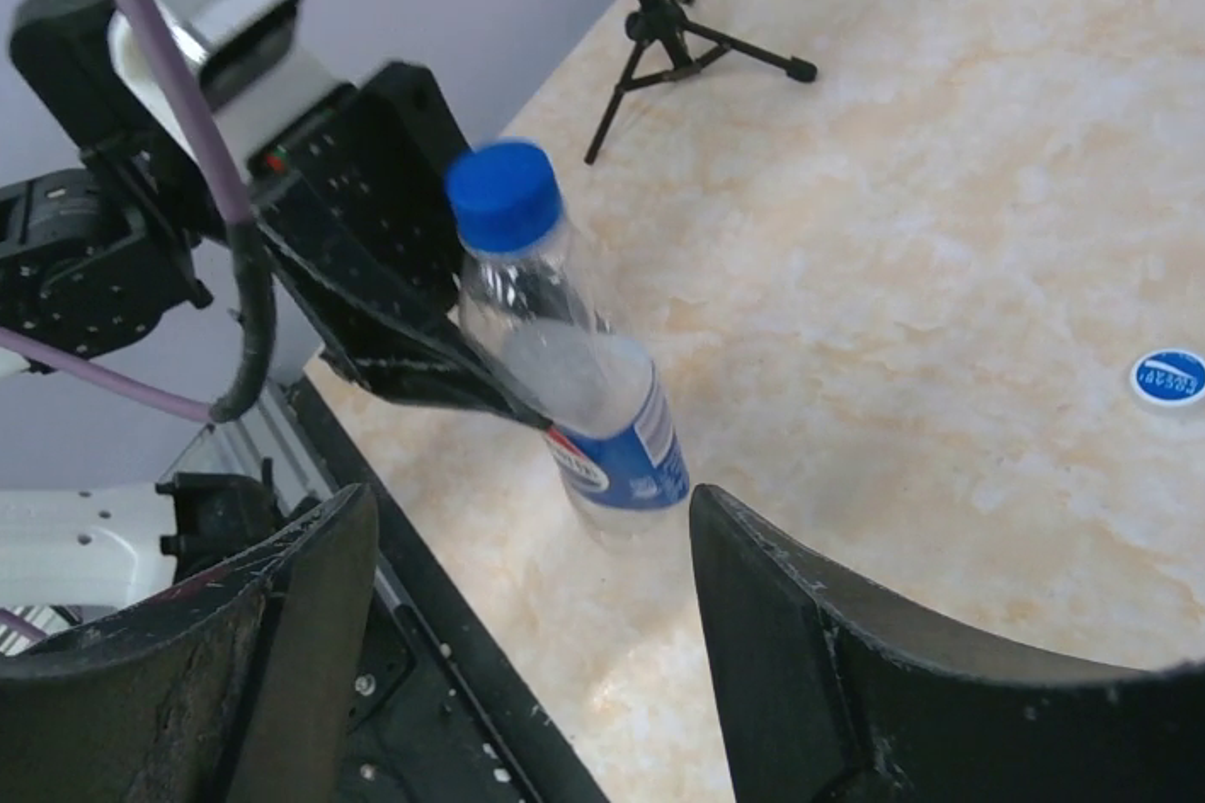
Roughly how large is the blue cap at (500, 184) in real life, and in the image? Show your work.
Physical size ~ 3.1 cm
Edge pixels: (488, 146), (522, 248)
Size in the image = sqrt((522 - 488)**2 + (248 - 146)**2) = 108 px
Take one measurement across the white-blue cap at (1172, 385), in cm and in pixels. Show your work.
Physical size ~ 3.0 cm
Edge pixels: (1172, 347), (1172, 412)
Size in the image = 412 - 347 = 65 px
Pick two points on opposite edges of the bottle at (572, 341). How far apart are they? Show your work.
Physical size ~ 4.2 cm
Edge pixels: (504, 377), (613, 320)
Size in the image = sqrt((613 - 504)**2 + (377 - 320)**2) = 123 px
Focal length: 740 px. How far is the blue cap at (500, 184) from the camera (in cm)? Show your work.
Distance = focal length * physical size / size in the image = 740 * 3.1 / 108 = 21.2 cm
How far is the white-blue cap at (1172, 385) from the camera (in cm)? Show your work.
Distance = focal length * physical size / size in the image = 740 * 3.0 / 65 = 34.2 cm
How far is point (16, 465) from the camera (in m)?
0.670
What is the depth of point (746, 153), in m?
0.539
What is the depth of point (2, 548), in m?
0.387
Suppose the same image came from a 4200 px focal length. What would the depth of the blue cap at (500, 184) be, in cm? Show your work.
Distance = focal length * physical size / size in the image = 4200 * 3.1 / 108 = 120.6 cm
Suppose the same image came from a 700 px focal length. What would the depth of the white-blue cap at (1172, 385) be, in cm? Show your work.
Distance = focal length * physical size / size in the image = 700 * 3.0 / 65 = 32.3 cm
